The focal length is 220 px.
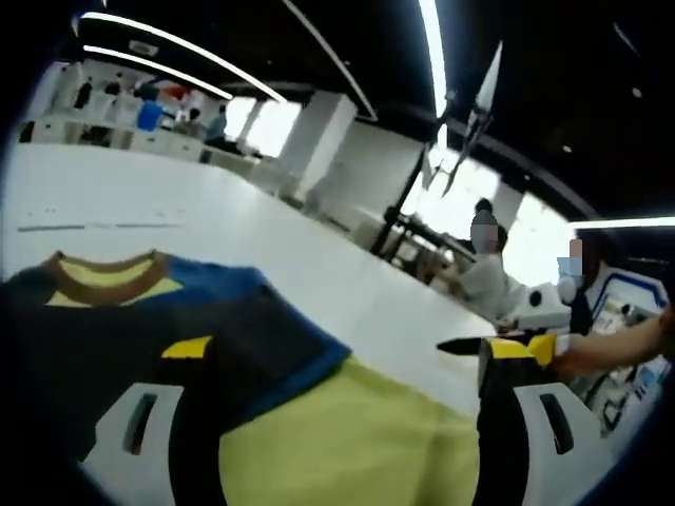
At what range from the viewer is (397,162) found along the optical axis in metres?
4.22

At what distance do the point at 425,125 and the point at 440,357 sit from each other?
4701 mm

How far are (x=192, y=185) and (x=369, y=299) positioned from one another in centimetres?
49.8

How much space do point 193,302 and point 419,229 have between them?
2.280 feet

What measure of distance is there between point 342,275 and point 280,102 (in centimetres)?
565.9

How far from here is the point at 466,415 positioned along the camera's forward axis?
0.497ft

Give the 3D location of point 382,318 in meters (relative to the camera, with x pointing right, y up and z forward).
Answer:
(0.049, -0.097, 0.292)

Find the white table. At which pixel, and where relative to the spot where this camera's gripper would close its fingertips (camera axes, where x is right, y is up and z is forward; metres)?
[348,300], offset (0.005, -0.023, 0.178)

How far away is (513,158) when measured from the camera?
9.174 ft

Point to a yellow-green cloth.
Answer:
(348, 443)

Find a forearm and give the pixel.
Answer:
[622, 343]

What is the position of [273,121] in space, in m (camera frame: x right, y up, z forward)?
(-1.718, 2.969, 4.493)

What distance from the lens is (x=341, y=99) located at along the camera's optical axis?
138.26 inches

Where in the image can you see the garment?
(116,327)

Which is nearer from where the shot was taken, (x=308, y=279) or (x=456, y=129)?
(x=308, y=279)

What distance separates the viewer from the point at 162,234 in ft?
0.69

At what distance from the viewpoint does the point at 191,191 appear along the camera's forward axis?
402mm

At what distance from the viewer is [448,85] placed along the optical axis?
2.27 metres

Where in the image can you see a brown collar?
(105, 280)

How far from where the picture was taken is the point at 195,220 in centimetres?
29.2

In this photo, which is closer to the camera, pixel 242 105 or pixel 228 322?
pixel 228 322

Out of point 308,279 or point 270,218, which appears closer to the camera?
point 308,279
